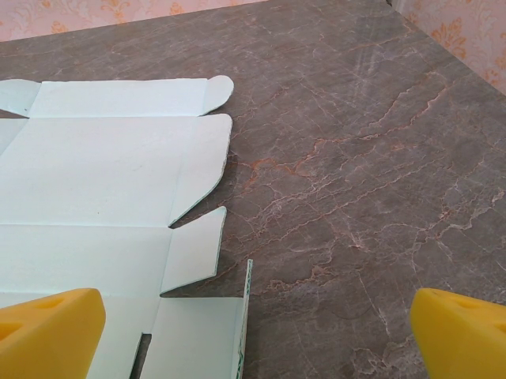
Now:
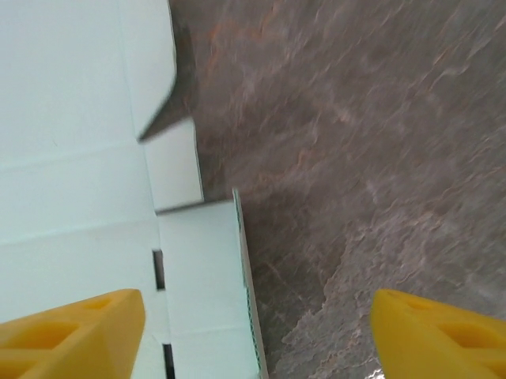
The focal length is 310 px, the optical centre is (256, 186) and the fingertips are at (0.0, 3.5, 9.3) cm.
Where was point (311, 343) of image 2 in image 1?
out of view
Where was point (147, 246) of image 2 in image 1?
[138, 327]
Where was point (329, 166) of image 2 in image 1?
[341, 286]
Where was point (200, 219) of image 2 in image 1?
[203, 309]
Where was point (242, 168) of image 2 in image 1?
[256, 270]
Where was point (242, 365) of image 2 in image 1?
out of view
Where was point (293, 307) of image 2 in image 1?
out of view
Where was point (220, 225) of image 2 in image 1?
[221, 321]
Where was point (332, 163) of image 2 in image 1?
[344, 283]
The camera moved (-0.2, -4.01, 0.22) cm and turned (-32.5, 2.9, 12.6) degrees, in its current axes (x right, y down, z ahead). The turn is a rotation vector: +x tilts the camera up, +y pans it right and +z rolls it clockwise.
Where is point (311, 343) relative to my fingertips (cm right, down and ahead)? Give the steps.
Match in image 1: out of view, so can't triangulate
Depth by eye ≈ 15.0 cm
Right of the camera = (x − centre x) × depth ÷ focal length = (311 − 256) × 15.0 ÷ 310 = 2.7 cm
Down from the camera = (y − centre y) × depth ÷ focal length = (343 − 186) × 15.0 ÷ 310 = 7.6 cm
From the fingertips = (right, down, depth) − fingertips = (2.7, 7.6, 15.0) − (0.0, 3.5, 9.3) = (2.7, 4.1, 5.7) cm
Between the fingers? no
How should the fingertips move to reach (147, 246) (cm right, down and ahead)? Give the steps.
Match in image 1: (138, 327)
Lens distortion: small
With the camera's turn undone = (138, 327) rotated by (32.5, -2.9, -12.6) degrees = (145, 166)
Shift in y = 166 − 246 = -80 px
Pixels from centre = 166 − 186 = -20 px
Depth = (focal length × move down − pixels from centre × move ahead) ÷ shift = (310 × (-4.01) − (-20) × 0.22) ÷ (-80) = (-1243.1 − (-4.4)) ÷ (-80) = -1238.7 ÷ (-80) = 15.5 cm
Right of the camera = (x − centre x) × depth ÷ focal length = (147 − 256) × 15.5 ÷ 310 = -5.5 cm
Down from the camera = (y − centre y) × depth ÷ focal length = (246 − 186) × 15.5 ÷ 310 = 3.0 cm
From the fingertips = (right, down, depth) − fingertips = (-5.5, 3.0, 15.5) − (0.0, 3.5, 9.3) = (-5.5, -0.5, 6.2) cm
Between the fingers? no
